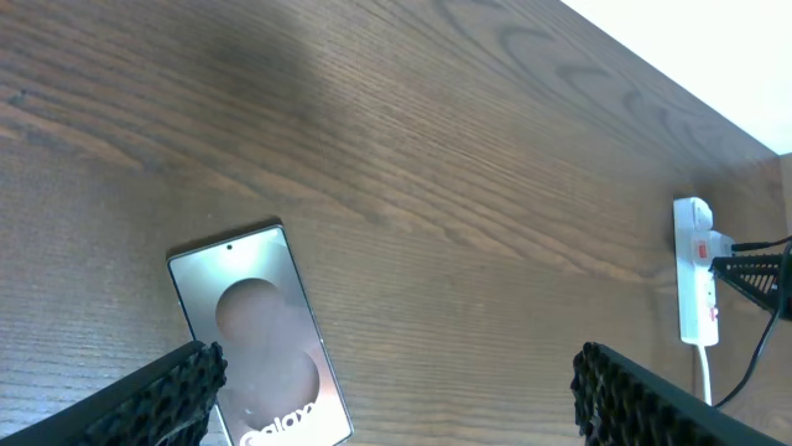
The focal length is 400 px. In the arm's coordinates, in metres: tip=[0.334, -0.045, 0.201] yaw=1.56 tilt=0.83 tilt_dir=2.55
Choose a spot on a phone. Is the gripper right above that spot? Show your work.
Phone: pixel (245, 307)
Going straight down, the gripper lands at: (238, 327)
Gap right in the picture ≈ 0.004 m
Gap up in the picture ≈ 0.013 m
Picture right, in the arm's axes = (cos(yaw), sin(yaw)) = (cos(1.56), sin(1.56)) = (0.011, 1.000)
Picture up, in the arm's axes = (-sin(yaw), cos(yaw)) = (-1.000, 0.011)
Move = gap right × picture right + gap up × picture up = 0.004 × (0.011, 1.000) + 0.013 × (-1.000, 0.011) = (-0.013, 0.004) m
Target = tip + move = (0.334, -0.045) + (-0.013, 0.004) = (0.321, -0.041) m
Distance to move = √((-0.013)² + 0.004²) = 0.014 m
Lined up (within 0.02 m)? 0.014 < 0.02, so yes
